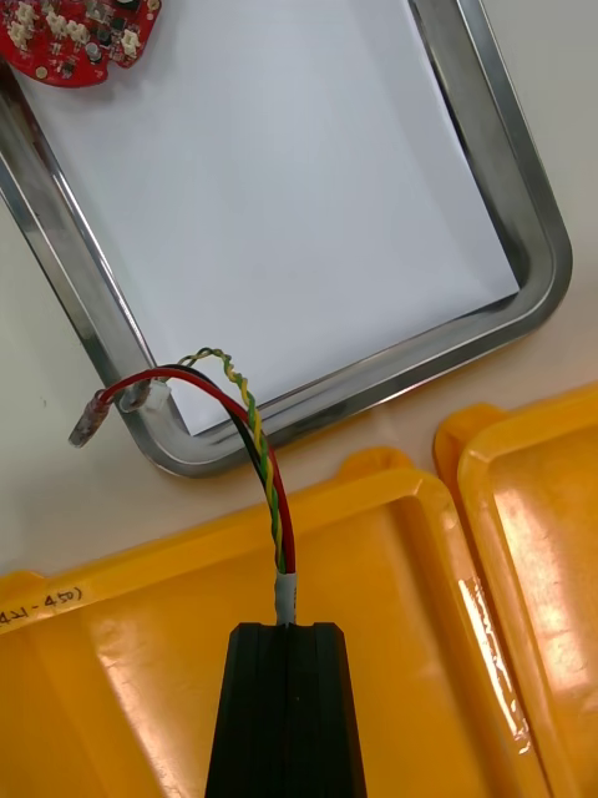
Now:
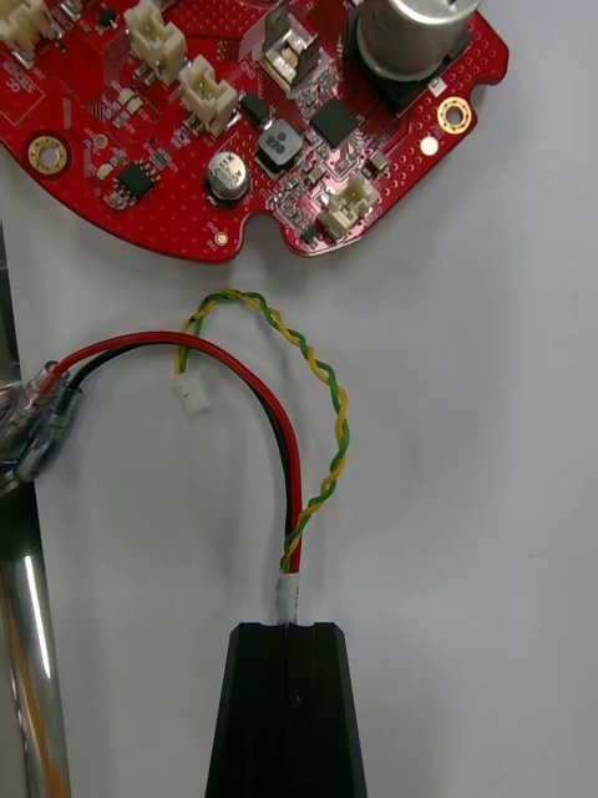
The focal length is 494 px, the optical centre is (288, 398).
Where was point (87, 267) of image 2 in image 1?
[68, 117]
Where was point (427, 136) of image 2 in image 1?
[148, 14]
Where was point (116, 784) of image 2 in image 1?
[164, 333]
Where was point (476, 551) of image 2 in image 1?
[248, 157]
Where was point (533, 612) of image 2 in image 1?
[284, 173]
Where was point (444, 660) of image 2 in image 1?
[262, 210]
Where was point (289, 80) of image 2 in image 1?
[99, 17]
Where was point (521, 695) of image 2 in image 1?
[300, 212]
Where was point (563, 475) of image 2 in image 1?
[263, 112]
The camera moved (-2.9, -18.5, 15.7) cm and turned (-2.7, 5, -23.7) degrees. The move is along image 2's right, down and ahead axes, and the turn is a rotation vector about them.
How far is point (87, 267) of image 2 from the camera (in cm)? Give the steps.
In image 1: (68, 117)
Lens distortion: small
With the camera's turn undone = (68, 117) rotated by (2.7, -5, 23.7) degrees = (155, -3)
Disparity in y = -3 - 267 = -270 px
Pixels from centre = -3 - 398 = -401 px
Depth = (focal length * move down - pixels from centre * move ahead) / disparity = (494 * (-18.5) - (-401) * 15.7) / (-270) = (-9139 - (-6295.7)) / (-270) = -2843.3 / (-270) = 10.5 cm
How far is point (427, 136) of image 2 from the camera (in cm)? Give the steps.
In image 1: (148, 14)
Lens distortion: too large to triangulate
Depth by eye ≈ 8.4 cm
